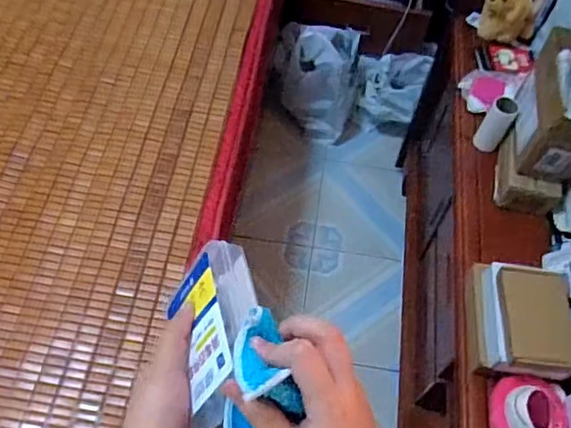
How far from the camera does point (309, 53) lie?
1.666 meters

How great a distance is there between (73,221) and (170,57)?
1.452 feet

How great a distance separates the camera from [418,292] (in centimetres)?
138.6

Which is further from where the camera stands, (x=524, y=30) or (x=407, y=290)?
(x=407, y=290)

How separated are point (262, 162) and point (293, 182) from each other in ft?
0.382

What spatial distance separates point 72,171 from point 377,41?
1179 millimetres

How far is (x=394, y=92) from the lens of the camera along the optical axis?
1720 millimetres

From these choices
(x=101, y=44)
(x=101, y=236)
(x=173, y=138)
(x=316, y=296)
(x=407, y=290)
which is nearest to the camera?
(x=101, y=236)

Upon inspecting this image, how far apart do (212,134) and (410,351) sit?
63.3cm

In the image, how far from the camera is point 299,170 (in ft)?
5.815

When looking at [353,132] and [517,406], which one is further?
[353,132]

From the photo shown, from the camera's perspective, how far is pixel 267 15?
1.400 m

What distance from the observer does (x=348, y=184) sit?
1.751 metres

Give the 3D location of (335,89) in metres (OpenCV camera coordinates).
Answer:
(0.143, -0.359, 1.707)

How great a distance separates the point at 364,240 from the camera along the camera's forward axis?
1623 mm

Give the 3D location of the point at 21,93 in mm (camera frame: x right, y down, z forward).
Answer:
(-530, -241, 1184)

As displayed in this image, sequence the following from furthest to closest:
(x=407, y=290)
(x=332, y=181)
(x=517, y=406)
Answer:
(x=332, y=181), (x=407, y=290), (x=517, y=406)

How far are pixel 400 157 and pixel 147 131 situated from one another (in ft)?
2.843

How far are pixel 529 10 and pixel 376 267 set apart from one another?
2.355 feet

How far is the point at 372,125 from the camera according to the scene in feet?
6.171

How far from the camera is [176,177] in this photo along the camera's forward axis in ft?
3.565

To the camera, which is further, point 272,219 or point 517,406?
point 272,219

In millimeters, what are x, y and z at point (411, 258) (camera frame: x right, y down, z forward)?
(308, 109, 1454)
